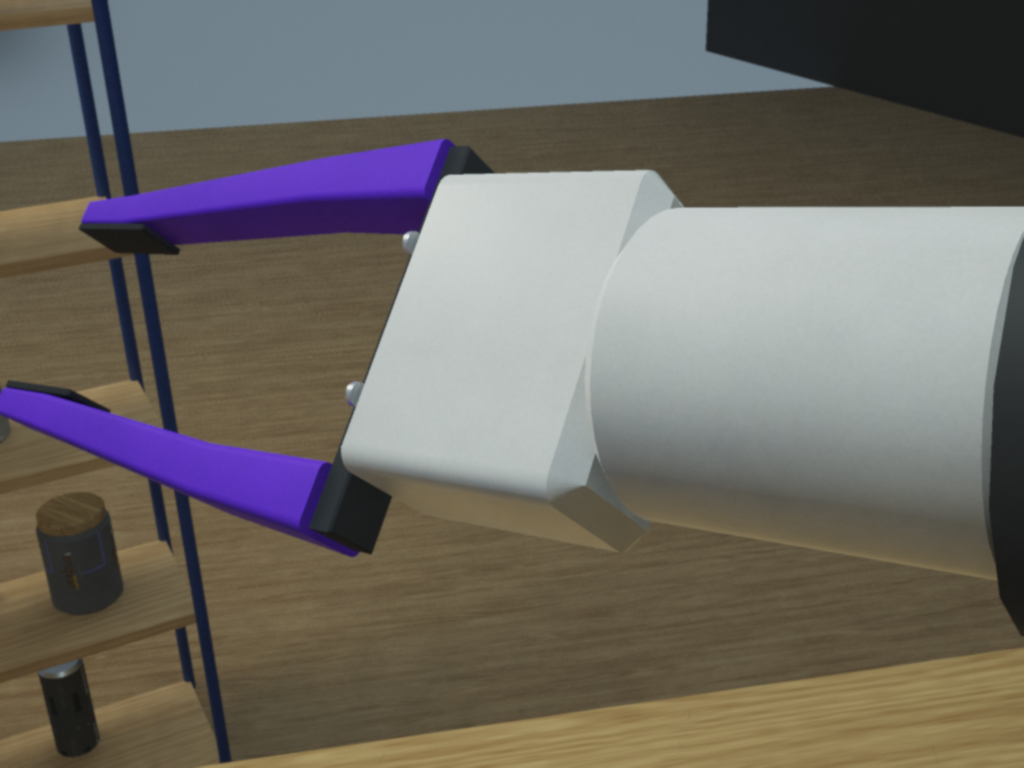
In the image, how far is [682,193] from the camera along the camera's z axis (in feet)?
11.889

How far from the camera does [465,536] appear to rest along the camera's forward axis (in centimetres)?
199.3

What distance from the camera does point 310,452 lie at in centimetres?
225.8

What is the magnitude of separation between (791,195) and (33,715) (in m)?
2.635

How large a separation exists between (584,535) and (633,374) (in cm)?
4.0

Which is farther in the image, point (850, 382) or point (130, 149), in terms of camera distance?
point (130, 149)

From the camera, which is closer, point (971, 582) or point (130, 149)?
point (130, 149)

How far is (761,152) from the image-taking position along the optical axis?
400.2 centimetres

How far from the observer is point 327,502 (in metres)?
0.241

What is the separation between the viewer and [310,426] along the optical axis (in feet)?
7.711

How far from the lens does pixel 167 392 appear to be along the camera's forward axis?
50.89 inches

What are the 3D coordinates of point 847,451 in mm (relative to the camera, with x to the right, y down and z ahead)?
(48, 10, 173)

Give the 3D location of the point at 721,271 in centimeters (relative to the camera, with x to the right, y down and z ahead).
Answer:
(3.2, -1.7, 18.9)

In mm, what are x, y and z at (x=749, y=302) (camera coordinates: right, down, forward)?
(36, -12, 183)

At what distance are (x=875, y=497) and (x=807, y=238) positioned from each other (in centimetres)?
4.1

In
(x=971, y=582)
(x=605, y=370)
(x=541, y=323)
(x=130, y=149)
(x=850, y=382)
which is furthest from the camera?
(x=971, y=582)

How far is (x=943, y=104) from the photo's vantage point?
171.69 inches

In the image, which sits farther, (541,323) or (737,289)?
(541,323)

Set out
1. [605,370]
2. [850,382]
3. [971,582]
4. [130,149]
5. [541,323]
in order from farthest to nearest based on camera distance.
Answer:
[971,582] > [130,149] > [541,323] > [605,370] > [850,382]

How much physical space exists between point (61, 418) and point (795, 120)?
4326 mm

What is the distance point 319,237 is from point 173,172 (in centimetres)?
87.8

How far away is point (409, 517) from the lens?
80.67 inches

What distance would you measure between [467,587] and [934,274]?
1732 mm
